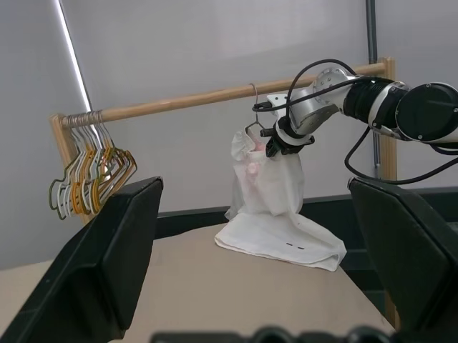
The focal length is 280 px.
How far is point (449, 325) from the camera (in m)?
0.060
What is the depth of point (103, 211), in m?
0.074
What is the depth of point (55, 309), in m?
0.055
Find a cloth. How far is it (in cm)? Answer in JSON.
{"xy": [266, 228], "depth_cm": 61.8}
